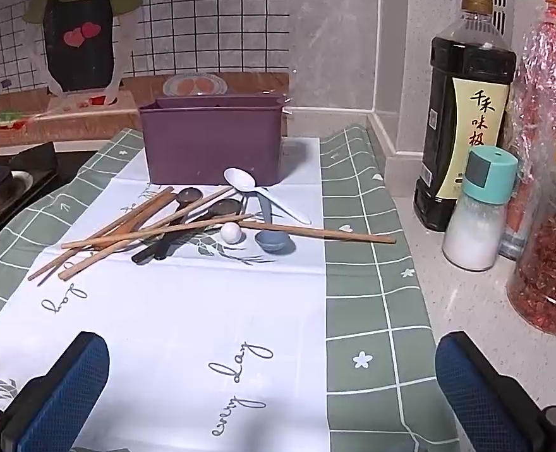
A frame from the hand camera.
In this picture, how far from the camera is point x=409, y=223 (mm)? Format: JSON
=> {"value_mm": 439}
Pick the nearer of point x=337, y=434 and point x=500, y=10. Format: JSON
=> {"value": "point x=337, y=434"}
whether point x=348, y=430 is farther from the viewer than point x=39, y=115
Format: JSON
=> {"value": false}
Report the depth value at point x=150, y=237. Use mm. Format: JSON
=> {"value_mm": 405}
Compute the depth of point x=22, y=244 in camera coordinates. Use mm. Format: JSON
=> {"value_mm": 377}
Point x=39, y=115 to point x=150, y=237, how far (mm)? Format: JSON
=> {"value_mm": 521}
